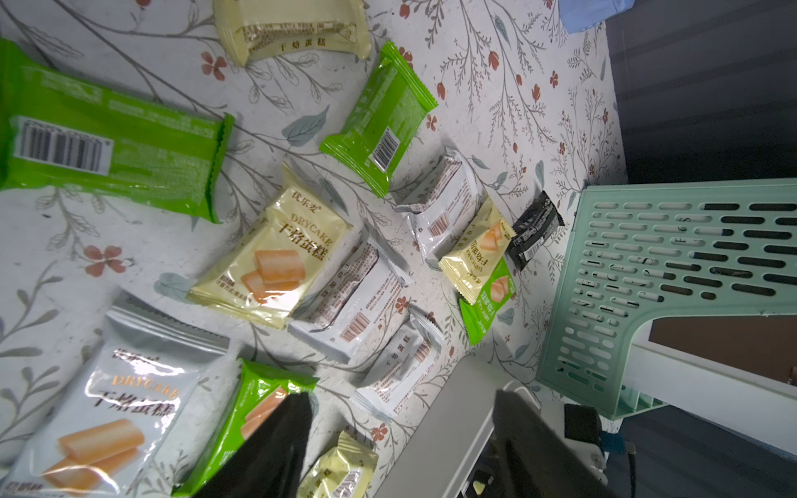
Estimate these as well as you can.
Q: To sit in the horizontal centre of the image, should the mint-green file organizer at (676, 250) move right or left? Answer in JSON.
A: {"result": "left"}
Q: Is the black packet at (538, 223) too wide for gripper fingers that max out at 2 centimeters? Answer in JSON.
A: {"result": true}
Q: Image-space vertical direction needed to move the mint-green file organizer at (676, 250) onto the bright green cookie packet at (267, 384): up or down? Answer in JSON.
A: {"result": "down"}
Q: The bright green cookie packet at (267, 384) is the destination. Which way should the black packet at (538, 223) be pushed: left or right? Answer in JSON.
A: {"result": "left"}
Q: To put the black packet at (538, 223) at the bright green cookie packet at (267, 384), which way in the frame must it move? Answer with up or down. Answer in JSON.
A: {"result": "down"}
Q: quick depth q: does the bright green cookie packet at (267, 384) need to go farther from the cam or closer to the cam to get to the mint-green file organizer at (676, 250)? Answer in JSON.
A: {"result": "farther"}
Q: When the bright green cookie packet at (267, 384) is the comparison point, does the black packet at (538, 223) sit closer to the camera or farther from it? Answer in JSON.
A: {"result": "farther"}
